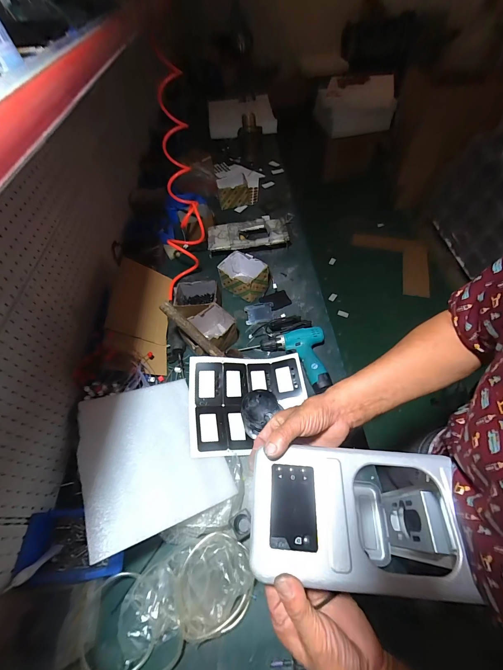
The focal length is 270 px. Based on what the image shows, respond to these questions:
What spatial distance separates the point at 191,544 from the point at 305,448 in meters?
0.40

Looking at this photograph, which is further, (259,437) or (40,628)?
(40,628)

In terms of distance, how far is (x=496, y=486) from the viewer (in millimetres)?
229

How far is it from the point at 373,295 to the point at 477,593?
6.147 feet

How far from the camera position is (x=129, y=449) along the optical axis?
0.56 metres

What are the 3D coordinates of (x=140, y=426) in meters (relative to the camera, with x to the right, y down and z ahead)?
(-0.250, 0.206, 0.603)

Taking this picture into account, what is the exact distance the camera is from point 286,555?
286 millimetres

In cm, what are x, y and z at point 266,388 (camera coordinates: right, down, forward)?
(4.3, 14.7, 74.7)

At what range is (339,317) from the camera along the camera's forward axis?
173.5 centimetres

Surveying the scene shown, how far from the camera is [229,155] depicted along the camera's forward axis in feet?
4.76

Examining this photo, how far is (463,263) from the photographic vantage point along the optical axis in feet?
5.90

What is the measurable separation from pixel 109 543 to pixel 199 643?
243 millimetres

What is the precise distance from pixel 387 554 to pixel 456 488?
31.9cm

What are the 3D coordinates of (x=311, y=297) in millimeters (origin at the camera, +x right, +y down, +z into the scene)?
(211, -132, 943)

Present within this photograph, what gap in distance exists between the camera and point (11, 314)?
554 millimetres

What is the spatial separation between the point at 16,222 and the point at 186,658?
92.0 centimetres

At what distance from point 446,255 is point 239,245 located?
66.60 inches

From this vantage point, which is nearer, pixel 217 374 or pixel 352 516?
pixel 352 516

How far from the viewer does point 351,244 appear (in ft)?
6.87

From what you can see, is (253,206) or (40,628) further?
(253,206)

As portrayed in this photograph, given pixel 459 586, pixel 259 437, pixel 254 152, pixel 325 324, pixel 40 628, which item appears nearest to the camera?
pixel 459 586

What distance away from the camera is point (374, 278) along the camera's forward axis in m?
2.01

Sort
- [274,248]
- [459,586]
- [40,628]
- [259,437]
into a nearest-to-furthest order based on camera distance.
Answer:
[459,586] < [259,437] < [40,628] < [274,248]
